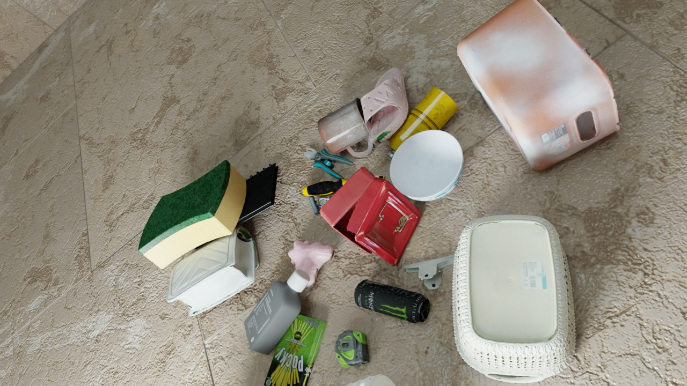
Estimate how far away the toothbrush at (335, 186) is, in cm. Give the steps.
Opposite edges: (302, 191), (384, 179)
Real size across the line of sight: about 18.2 cm
Size in the image = sqrt((384 - 302)^2 + (191 - 179)^2) = 83 px
Focal length: about 490 px
Distance = focal length * real size / size in the image = 490 * 18.2 / 83 = 107.4 cm
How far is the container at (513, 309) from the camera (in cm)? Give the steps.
Opposite edges: (513, 215), (513, 382)
Real size across the line of sight: about 25.5 cm
Size in the image = 382 - 215 = 167 px
Distance = focal length * real size / size in the image = 490 * 25.5 / 167 = 74.8 cm
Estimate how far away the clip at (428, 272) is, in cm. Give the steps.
Opposite edges: (403, 267), (454, 256)
Real size across the line of sight: about 9.3 cm
Size in the image = sqrt((454 - 403)^2 + (267 - 256)^2) = 52 px
Distance = focal length * real size / size in the image = 490 * 9.3 / 52 = 87.6 cm
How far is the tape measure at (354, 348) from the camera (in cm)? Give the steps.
Opposite edges: (351, 330), (351, 366)
Real size across the line of sight: about 6.6 cm
Size in the image = 366 - 330 = 36 px
Distance = focal length * real size / size in the image = 490 * 6.6 / 36 = 89.8 cm
